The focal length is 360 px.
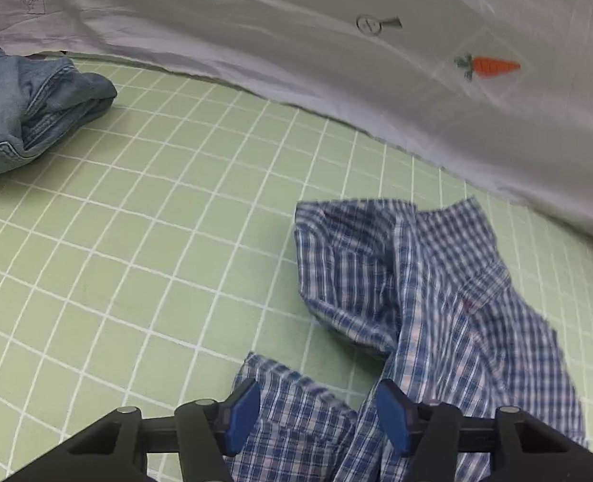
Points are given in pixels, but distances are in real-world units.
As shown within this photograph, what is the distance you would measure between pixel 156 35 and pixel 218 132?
214 mm

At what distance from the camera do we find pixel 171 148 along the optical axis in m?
0.35

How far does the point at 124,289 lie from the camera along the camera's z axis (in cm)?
25.5

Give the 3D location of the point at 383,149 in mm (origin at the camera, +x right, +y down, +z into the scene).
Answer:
(104, -114, 425)

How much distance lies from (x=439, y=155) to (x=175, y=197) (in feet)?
1.06

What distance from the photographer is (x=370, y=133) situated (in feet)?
1.42

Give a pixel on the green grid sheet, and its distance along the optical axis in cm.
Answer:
(138, 251), 27.6 cm

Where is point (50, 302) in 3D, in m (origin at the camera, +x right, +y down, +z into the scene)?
(-0.195, 0.039, 0.233)

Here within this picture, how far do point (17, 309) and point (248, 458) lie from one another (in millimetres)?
215

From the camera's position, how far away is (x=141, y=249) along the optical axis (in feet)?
0.91

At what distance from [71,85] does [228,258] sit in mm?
241

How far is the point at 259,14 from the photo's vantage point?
0.38 m

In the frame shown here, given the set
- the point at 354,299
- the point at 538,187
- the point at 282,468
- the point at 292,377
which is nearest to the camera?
the point at 282,468

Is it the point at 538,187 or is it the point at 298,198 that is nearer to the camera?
the point at 298,198

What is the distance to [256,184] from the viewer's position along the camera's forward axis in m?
0.34

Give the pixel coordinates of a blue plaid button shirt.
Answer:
[433,309]

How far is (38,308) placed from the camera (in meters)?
0.23

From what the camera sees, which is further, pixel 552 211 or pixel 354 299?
pixel 552 211

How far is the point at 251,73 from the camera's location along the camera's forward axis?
16.99 inches
